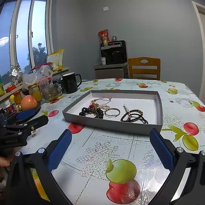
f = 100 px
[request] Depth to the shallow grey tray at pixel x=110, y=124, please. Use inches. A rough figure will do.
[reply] About 9 in from the camera.
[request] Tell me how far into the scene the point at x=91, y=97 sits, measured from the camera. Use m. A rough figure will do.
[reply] The point at x=91, y=97 sits about 0.45 m away.
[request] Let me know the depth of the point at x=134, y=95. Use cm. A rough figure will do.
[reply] The depth is 36 cm.
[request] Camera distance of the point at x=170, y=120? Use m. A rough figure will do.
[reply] It's roughly 0.22 m from the lens.
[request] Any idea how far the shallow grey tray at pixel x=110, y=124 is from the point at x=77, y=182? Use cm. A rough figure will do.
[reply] Roughly 15 cm in a straight line.
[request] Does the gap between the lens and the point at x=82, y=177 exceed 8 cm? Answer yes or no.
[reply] yes
